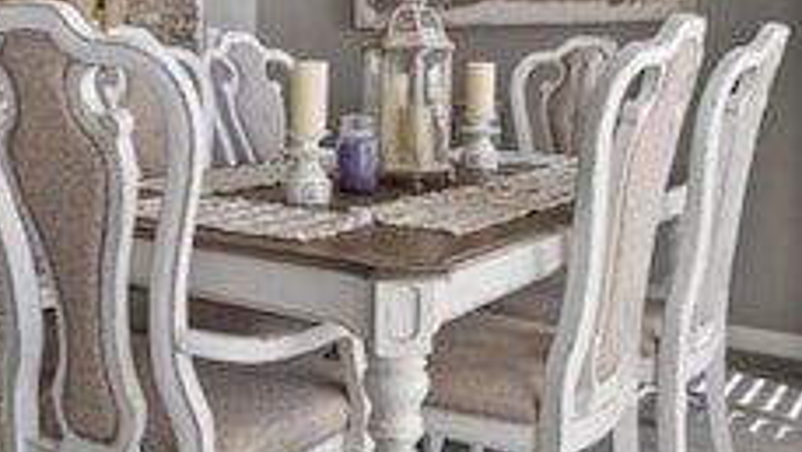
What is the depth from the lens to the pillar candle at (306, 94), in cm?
207.5
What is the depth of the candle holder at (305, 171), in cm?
207.8
